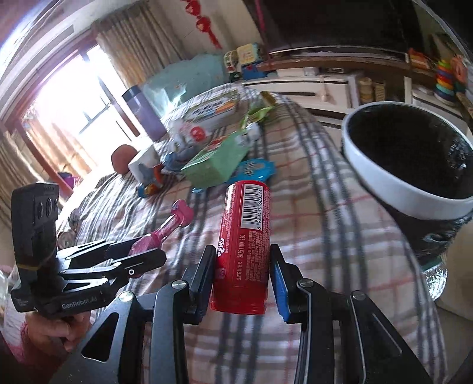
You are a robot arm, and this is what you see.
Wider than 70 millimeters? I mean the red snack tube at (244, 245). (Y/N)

N

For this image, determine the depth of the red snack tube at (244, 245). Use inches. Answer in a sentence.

The camera is separated from the red snack tube at (244, 245) by 3.8 inches.

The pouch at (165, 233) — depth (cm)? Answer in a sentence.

The camera is separated from the pouch at (165, 233) by 15.5 centimeters.

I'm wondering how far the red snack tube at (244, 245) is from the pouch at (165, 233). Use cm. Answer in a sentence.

A string stretched from the pouch at (165, 233) to the red snack tube at (244, 245) would measure 9.1 centimeters.

